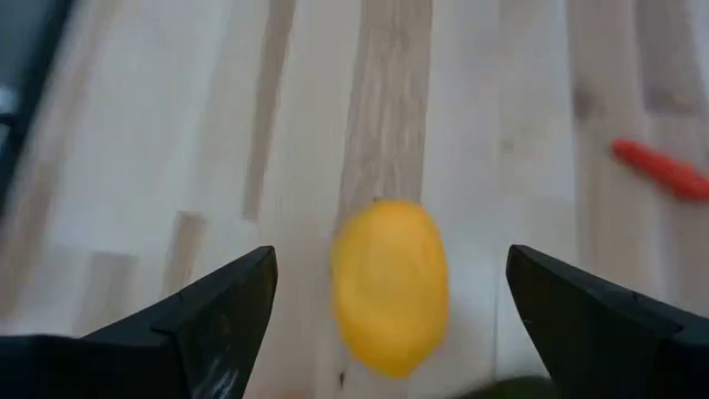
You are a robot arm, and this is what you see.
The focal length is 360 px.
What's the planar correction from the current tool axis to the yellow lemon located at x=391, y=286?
It's 0.2 centimetres right and 2.5 centimetres down.
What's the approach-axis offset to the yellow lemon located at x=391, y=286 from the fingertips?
That'd be 2.5 centimetres.
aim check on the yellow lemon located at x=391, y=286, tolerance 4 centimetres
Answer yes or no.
yes
